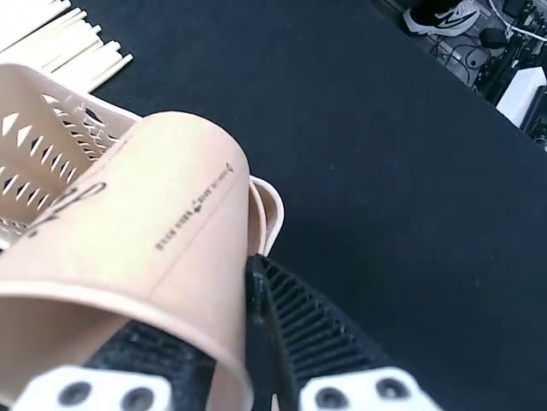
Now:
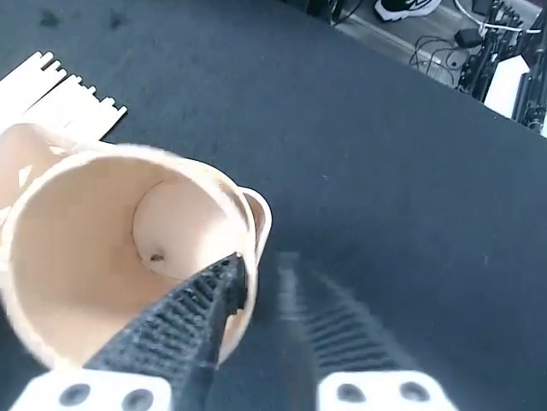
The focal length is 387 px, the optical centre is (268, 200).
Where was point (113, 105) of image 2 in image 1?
[117, 51]
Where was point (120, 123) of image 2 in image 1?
[123, 73]
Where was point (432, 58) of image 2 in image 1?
[453, 53]
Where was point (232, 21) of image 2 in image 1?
out of view
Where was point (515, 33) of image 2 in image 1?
[540, 42]
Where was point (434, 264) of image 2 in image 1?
[426, 276]
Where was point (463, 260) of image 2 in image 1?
[455, 277]
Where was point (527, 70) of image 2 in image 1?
[545, 83]
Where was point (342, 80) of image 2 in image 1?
[368, 66]
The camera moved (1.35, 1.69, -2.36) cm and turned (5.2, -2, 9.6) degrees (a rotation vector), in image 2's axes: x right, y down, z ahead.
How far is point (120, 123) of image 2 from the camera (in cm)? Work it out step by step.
Match in image 1: (123, 73)
Lens distortion: small
Without the rotation = (123, 73) rotated by (-5.2, 2, -9.6) degrees = (126, 136)
Shift in y = 136 - 123 = 13 px
Pixels from centre = 136 - 200 = -64 px
Depth = (focal length * move down - pixels from centre * move ahead) / shift = (387 * 1.69 - (-64) * (-2.36)) / 13 = (654.03 - 151.04) / 13 = 502.99 / 13 = 38.7 cm
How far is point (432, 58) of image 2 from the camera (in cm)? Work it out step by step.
Match in image 1: (453, 53)
Lens distortion: small
Without the rotation = (453, 53) rotated by (-5.2, 2, -9.6) degrees = (439, 61)
Shift in x = 439 - 432 = 7 px, too small to triangulate
Estimated depth ≈ 138.2 cm
